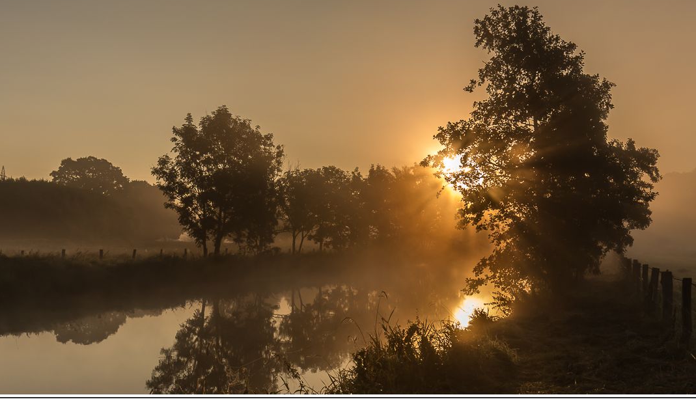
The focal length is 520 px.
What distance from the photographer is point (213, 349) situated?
20.5 m

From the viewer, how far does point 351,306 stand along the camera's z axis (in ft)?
108

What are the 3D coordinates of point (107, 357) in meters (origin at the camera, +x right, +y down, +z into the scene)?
(-8.92, 5.86, 19.81)

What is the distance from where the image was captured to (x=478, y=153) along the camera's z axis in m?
23.5

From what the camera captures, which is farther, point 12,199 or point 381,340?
point 12,199

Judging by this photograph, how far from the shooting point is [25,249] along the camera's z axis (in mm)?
45321

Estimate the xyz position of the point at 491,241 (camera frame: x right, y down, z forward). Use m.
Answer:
(6.95, 2.04, 24.65)

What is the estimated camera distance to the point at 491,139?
2344cm

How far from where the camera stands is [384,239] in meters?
74.6

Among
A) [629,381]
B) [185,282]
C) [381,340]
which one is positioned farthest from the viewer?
[185,282]

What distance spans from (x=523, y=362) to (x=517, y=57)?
1512 centimetres

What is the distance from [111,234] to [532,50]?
215 ft

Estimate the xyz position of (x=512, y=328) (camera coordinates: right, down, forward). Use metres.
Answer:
(5.70, 4.47, 17.78)

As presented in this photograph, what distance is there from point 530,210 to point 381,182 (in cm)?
5343

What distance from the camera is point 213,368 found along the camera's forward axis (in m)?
17.9

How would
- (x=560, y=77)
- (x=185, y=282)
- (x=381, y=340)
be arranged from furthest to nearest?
(x=185, y=282), (x=560, y=77), (x=381, y=340)

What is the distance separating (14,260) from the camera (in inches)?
1179

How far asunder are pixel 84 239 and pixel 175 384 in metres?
57.6

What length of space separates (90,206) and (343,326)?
199ft

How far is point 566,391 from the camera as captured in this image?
1060 centimetres

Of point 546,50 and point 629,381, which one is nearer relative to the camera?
point 629,381

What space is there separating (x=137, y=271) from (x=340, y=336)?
19.7 m

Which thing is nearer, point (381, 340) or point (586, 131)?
point (381, 340)
